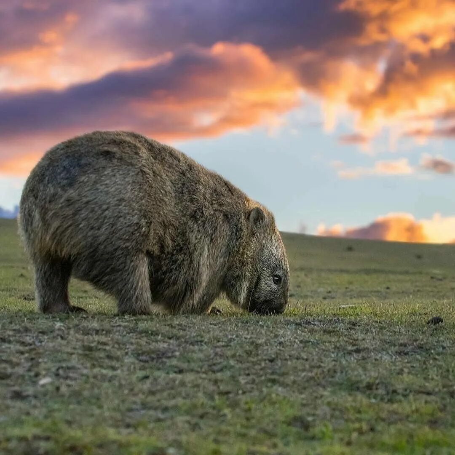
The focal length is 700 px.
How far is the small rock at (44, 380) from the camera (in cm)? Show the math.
Endpoints: (38, 383), (52, 379)
Physical size ≈ 11.1 cm
Apparent size = sqrt((52 - 38)^2 + (383 - 379)^2) = 15 px
Depth = focal length * physical size / apparent size = 700 * 11.1 / 15 = 518.0 cm
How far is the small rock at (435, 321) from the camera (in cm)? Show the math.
Endpoints: (426, 322), (442, 319)
Physical size ≈ 21.5 cm
Apparent size = sqrt((442 - 426)^2 + (322 - 319)^2) = 16 px
Depth = focal length * physical size / apparent size = 700 * 21.5 / 16 = 940.6 cm
